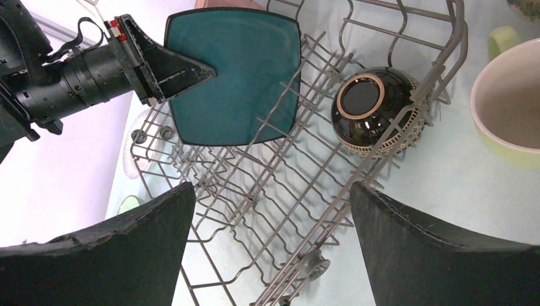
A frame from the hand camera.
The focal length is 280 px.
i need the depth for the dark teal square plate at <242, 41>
Its depth is about 13.7 inches.
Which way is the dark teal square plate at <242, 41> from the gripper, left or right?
Left for the dark teal square plate at <242, 41>.
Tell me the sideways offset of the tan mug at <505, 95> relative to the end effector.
Probably 7.9 inches right.
